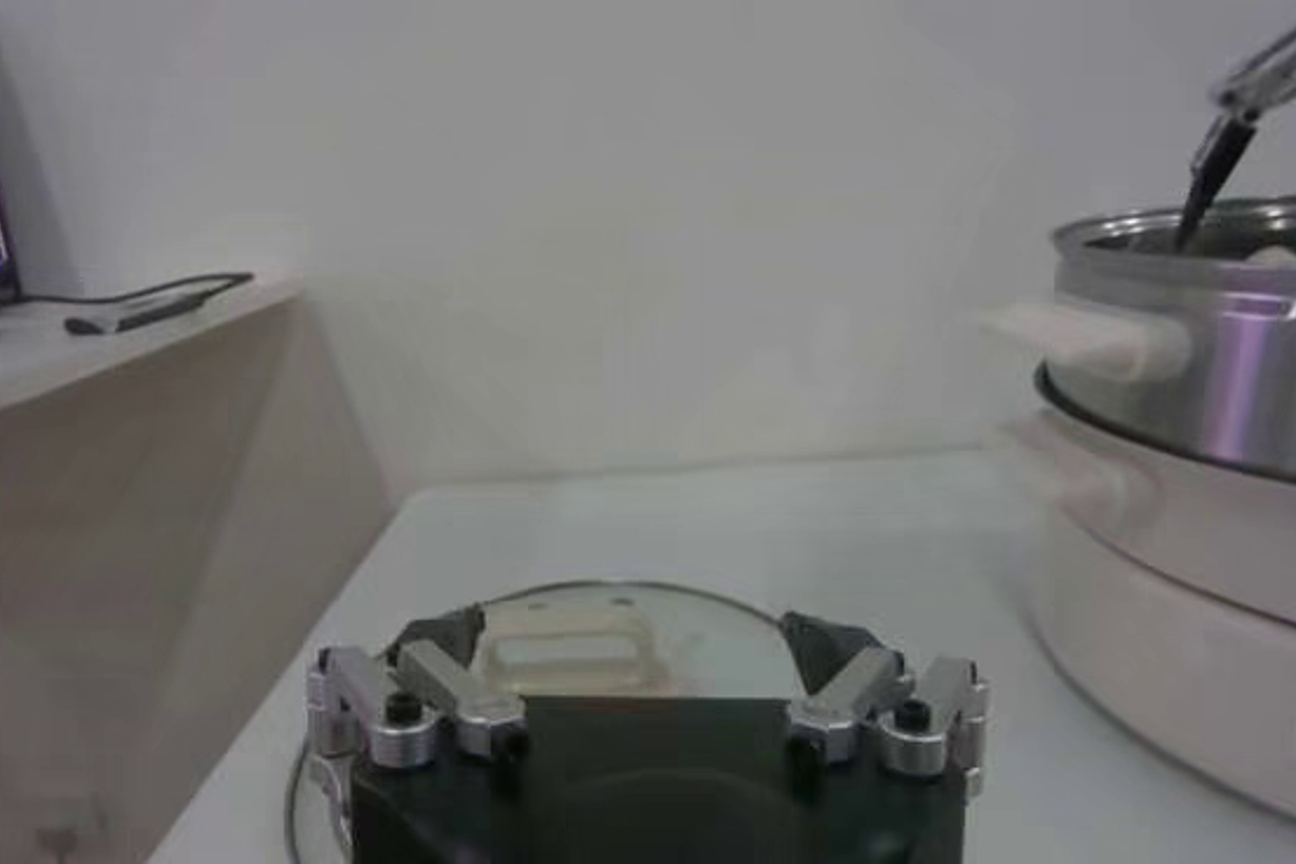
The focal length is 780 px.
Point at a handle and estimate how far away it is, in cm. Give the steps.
Location: (1116, 343)
Opposite edges: (982, 320), (1190, 357)
Span in the image = √((1190 - 982)² + (357 - 320)²) = 211 px
Physical span ≈ 8.1 cm
Distance from the camera = focal length · physical span / span in the image = 780 · 8.1 / 211 = 29.9 cm
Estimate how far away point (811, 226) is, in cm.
63.6
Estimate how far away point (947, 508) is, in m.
0.59
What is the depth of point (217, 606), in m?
0.80
